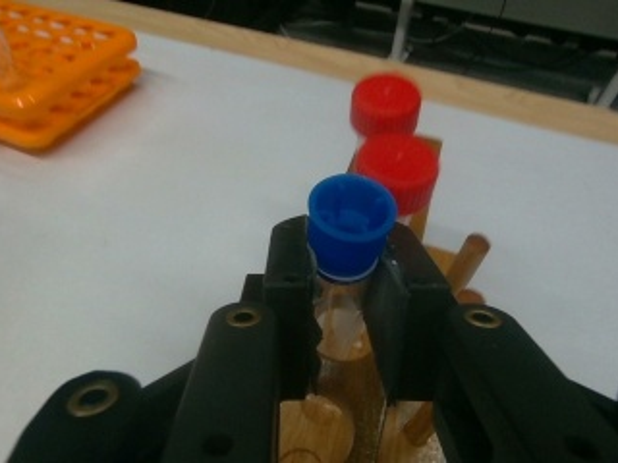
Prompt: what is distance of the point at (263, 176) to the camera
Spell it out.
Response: two hundred ninety-three millimetres

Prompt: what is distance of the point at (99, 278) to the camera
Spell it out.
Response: two hundred thirty-one millimetres

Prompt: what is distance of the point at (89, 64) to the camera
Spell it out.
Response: two hundred ninety-eight millimetres

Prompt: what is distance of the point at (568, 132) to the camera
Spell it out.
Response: three hundred eighty-one millimetres

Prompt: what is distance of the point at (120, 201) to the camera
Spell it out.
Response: two hundred seventy-one millimetres

